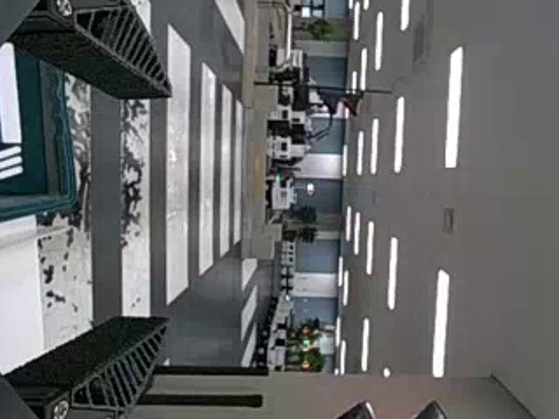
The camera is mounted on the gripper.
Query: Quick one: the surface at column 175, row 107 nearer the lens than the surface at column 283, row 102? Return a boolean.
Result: True
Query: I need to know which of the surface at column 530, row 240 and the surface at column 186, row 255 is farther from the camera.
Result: The surface at column 186, row 255.
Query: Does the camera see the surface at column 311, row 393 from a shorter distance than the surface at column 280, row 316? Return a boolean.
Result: True
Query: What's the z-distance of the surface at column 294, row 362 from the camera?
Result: 10.08 metres.
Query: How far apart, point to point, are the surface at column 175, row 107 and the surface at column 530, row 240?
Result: 2.91 metres.
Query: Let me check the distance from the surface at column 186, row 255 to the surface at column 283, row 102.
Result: 6.17 metres.
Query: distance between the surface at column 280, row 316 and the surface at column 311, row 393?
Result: 8.31 metres.
